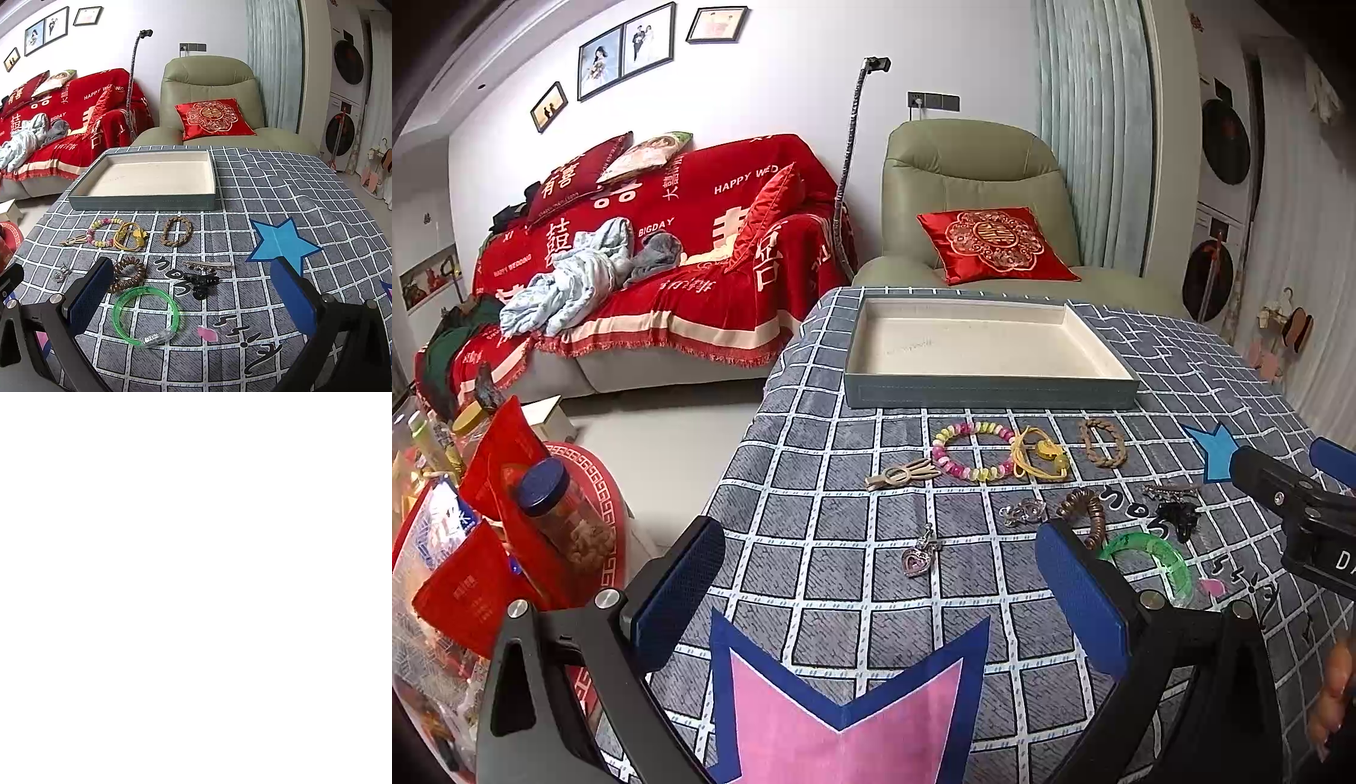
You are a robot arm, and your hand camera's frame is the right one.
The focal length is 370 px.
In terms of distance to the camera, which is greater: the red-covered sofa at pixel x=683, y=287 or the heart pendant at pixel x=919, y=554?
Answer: the red-covered sofa
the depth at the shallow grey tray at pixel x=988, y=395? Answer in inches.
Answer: 12.5 inches
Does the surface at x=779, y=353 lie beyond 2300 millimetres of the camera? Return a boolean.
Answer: false
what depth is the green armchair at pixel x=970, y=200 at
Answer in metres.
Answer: 1.168 metres
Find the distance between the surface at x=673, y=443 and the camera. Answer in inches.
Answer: 44.3 inches
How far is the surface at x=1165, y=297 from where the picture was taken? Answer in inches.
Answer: 32.7 inches
